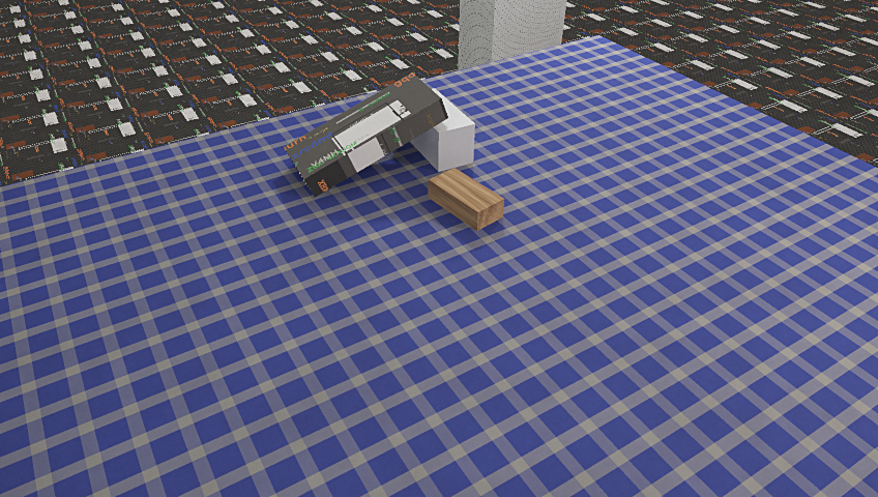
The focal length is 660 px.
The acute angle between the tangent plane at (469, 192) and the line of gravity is 90°.
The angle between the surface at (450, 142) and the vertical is 0°.
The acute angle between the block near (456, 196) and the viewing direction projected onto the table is 41°.
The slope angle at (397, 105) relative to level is 19°.
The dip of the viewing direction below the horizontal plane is 39°.
